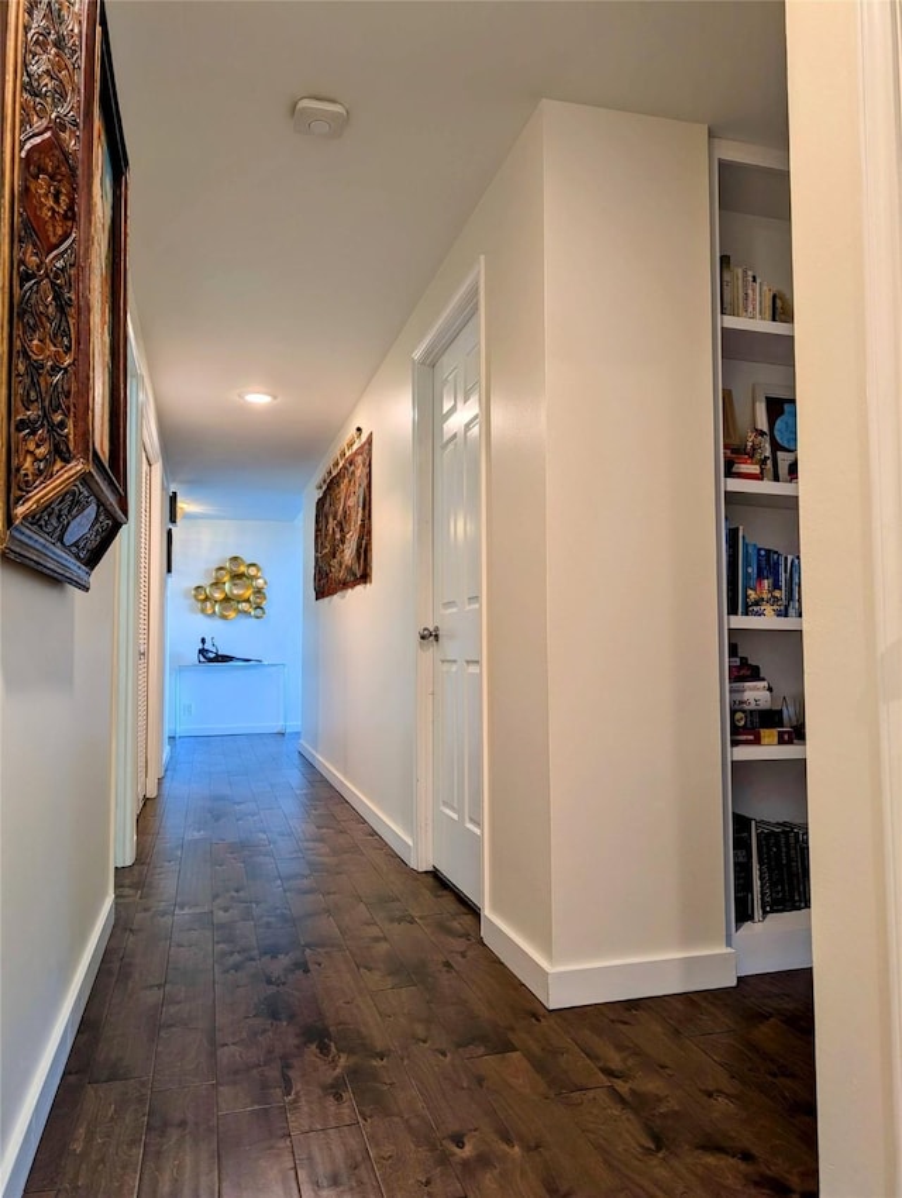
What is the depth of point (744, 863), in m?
2.383
